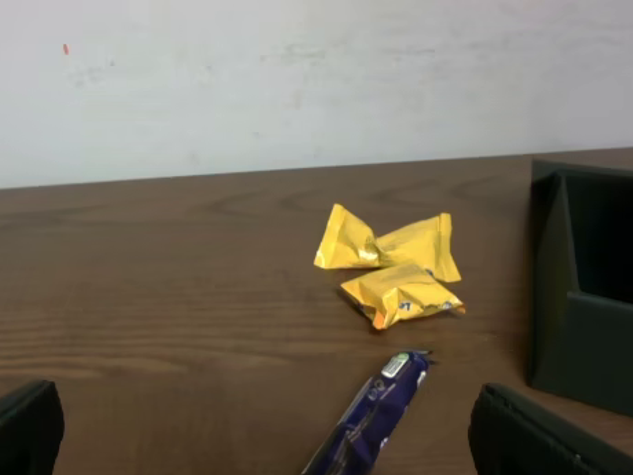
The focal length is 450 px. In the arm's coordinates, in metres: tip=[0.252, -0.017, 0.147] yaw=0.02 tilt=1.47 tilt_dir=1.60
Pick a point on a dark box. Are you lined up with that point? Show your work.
Dark box: at (614, 343)
Going straight down, the gripper lands: below the picture
Gap right in the picture ≈ 0.188 m
Gap up in the picture ≈ 0.114 m
Picture right, in the arm's axes = (cos(yaw), sin(yaw)) = (cos(0.02), sin(0.02)) = (1.000, 0.020)
Picture up, in the arm's axes = (-sin(yaw), cos(yaw)) = (-0.020, 1.000)
Move = gap right × picture right + gap up × picture up = 0.188 × (1.000, 0.020) + 0.114 × (-0.020, 1.000) = (0.186, 0.118) m
Target = tip + move = (0.252, -0.017) + (0.186, 0.118) = (0.438, 0.101) m
Distance to move = √(0.186² + 0.118²) = 0.220 m
Lined up (within 0.02 m)? 0.220 ≥ 0.02, so no
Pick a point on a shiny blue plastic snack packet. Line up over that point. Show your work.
Shiny blue plastic snack packet: at (343, 461)
Going straight down, the gripper lands: below the picture
Gap right in the picture ≈ 0.036 m
Gap up in the picture ≈ 0.065 m
Picture right, in the arm's axes = (cos(yaw), sin(yaw)) = (cos(0.02), sin(0.02)) = (1.000, 0.020)
Picture up, in the arm's axes = (-sin(yaw), cos(yaw)) = (-0.020, 1.000)
Move = gap right × picture right + gap up × picture up = 0.036 × (1.000, 0.020) + 0.065 × (-0.020, 1.000) = (0.035, 0.066) m
Target = tip + move = (0.252, -0.017) + (0.035, 0.066) = (0.287, 0.049) m
Distance to move = √(0.035² + 0.066²) = 0.075 m
Already lined up (within 0.02 m)? 0.075 ≥ 0.02, so no
